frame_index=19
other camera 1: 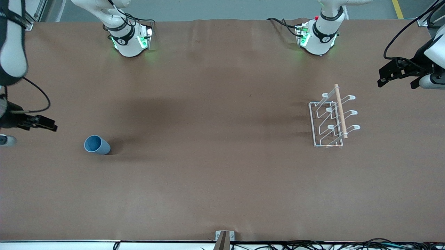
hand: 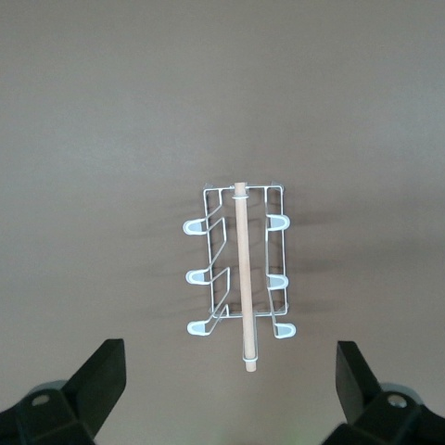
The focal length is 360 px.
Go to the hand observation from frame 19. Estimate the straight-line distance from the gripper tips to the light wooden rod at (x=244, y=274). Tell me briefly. 28.8 centimetres from the fingertips.
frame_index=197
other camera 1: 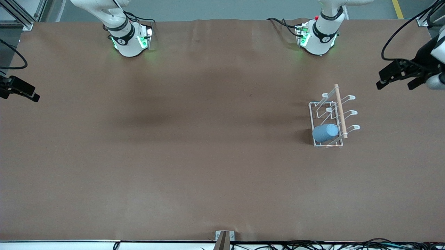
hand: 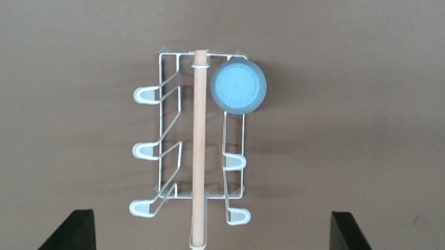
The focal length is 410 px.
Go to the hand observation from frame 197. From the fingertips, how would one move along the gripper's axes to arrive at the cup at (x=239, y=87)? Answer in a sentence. It's 1.3 centimetres to the right, 3.0 centimetres up and 31.0 centimetres forward.
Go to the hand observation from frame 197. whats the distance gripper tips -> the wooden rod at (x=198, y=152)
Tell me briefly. 30.1 centimetres in a straight line.
